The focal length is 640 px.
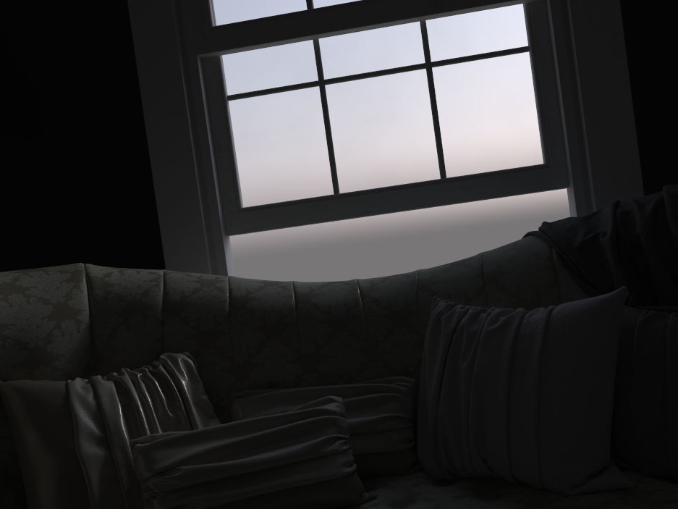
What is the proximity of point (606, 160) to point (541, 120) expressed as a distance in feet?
0.94

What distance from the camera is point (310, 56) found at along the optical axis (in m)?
2.58

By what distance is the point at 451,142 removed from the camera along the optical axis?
2527 millimetres

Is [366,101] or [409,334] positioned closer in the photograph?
[409,334]

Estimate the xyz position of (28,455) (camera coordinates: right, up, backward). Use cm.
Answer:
(-76, -49, -157)

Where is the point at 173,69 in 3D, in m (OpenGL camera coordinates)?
(-0.65, 0.72, -2.53)

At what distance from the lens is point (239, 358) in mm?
1938

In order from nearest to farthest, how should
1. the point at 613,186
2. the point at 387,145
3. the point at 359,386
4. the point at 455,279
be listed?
1. the point at 359,386
2. the point at 455,279
3. the point at 613,186
4. the point at 387,145

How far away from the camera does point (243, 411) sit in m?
1.81

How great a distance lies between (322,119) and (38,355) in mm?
1377

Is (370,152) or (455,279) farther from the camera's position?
(370,152)

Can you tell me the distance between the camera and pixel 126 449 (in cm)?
158

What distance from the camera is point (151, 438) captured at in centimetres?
157

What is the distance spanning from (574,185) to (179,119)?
5.06ft

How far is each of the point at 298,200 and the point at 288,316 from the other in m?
0.72

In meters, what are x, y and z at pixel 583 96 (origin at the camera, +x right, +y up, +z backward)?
(0.90, 0.58, -2.36)

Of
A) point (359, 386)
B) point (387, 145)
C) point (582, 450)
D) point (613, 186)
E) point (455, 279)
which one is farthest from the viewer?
point (387, 145)

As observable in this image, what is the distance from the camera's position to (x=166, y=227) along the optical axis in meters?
2.55

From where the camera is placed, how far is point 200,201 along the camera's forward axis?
2531 millimetres

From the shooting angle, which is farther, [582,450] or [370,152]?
[370,152]

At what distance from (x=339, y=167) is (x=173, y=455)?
141 cm

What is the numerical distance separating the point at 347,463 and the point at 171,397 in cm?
53

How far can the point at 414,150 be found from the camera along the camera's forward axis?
8.34ft
